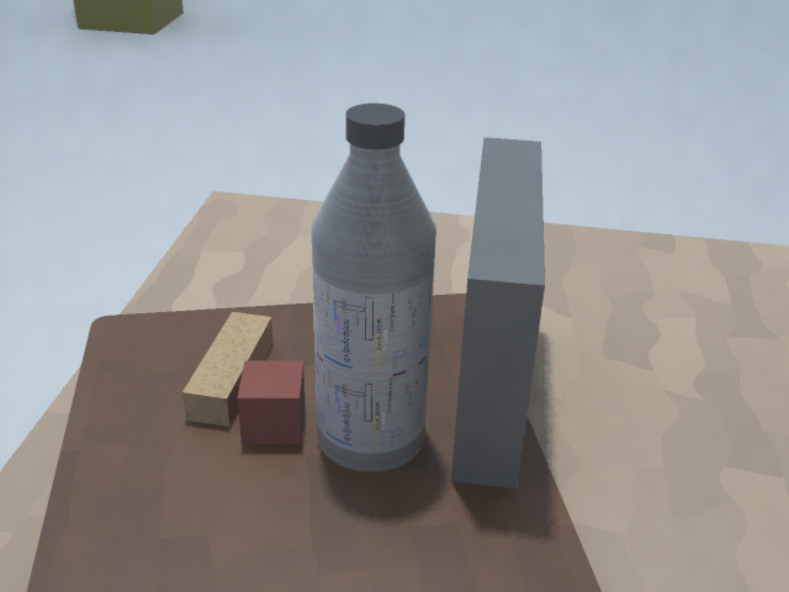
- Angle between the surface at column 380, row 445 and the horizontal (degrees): 90
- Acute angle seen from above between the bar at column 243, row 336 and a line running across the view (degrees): 79
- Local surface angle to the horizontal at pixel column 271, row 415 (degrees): 90
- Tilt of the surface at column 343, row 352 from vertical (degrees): 0
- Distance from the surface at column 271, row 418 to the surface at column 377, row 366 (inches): 4
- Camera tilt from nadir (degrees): 57
